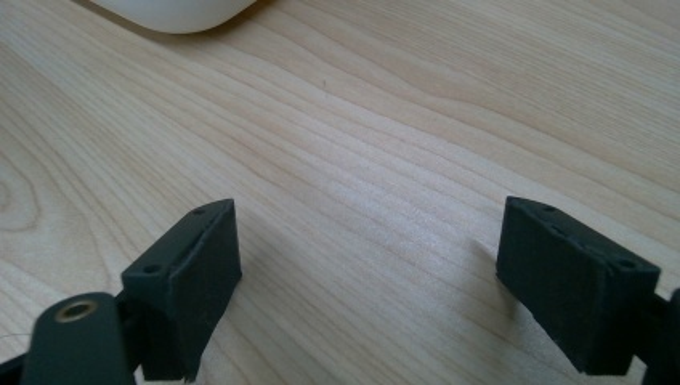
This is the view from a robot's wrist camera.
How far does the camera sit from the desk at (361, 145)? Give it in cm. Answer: 12.8 cm, roughly.
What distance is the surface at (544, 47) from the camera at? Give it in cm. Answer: Close to 15.3 cm.
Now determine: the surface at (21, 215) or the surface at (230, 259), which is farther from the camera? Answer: It would be the surface at (21, 215).
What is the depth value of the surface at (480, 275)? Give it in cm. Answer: Its depth is about 10.5 cm.
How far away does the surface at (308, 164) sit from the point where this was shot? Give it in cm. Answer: Roughly 12.4 cm from the viewpoint.
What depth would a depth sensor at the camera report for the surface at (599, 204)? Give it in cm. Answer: 11.6 cm.
